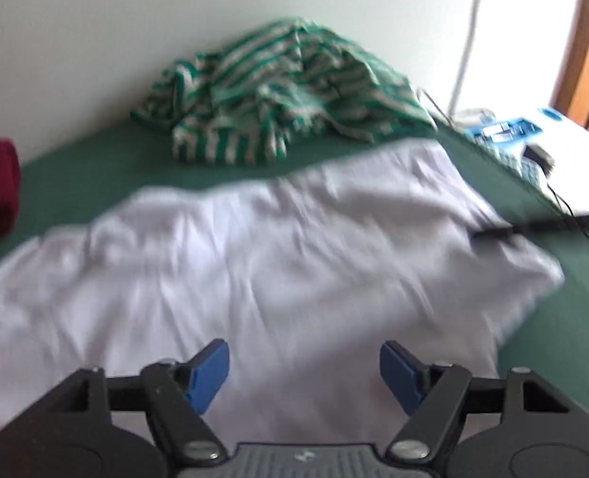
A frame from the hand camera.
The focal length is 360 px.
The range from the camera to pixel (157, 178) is 30.2 cm.
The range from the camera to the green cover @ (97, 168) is 32.2 cm.
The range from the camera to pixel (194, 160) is 31.5 cm.
